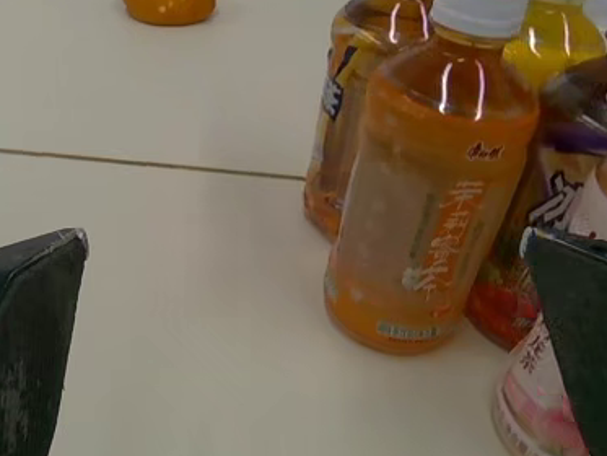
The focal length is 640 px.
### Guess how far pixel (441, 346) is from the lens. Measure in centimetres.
I'd estimate 29.0 cm.

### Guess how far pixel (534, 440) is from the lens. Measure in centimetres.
I'd estimate 23.4 cm.

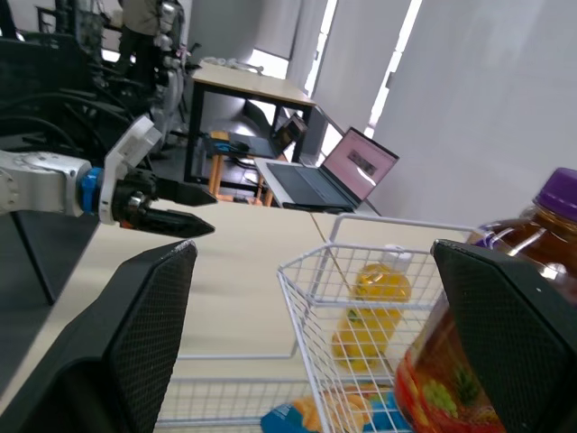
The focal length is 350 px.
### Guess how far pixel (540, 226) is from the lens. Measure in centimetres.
I'd estimate 15.4 cm.

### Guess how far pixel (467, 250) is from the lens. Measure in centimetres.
I'd estimate 8.8 cm.

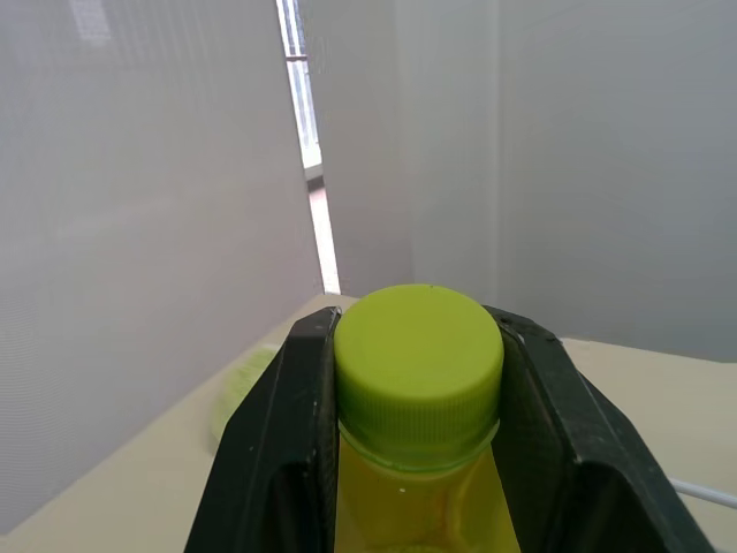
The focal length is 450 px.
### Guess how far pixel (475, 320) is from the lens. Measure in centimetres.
I'd estimate 8.3 cm.

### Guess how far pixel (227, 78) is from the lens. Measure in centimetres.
I'd estimate 63.0 cm.

